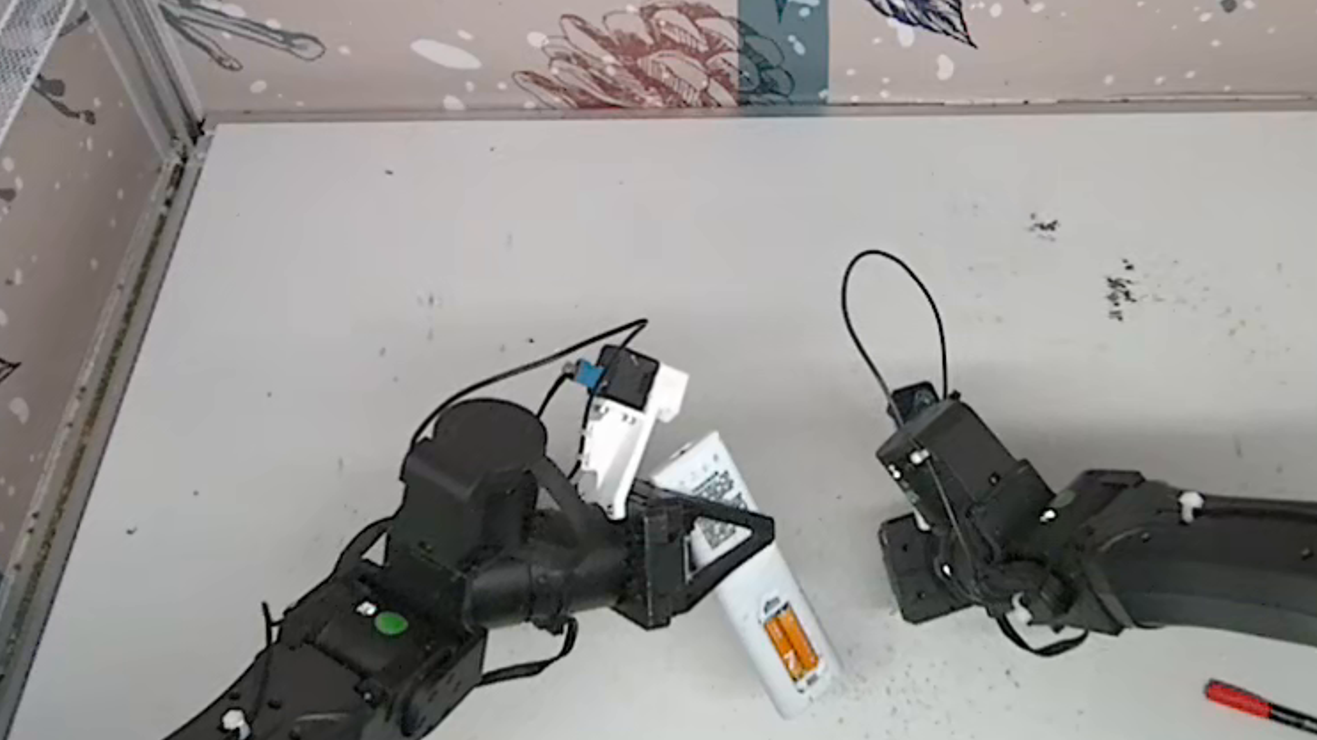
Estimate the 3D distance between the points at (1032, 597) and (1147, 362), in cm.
43.8
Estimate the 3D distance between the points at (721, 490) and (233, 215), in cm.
65.0
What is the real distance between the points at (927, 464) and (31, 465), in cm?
75.4
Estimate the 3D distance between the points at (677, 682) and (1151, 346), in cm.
47.5
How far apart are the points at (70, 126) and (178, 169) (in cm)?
15.6
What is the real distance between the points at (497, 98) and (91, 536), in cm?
54.2
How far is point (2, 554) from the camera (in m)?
1.011
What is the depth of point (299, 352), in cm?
108.5
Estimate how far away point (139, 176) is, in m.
1.263
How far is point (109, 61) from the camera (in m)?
1.203
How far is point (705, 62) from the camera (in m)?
1.265
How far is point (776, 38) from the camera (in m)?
1.240
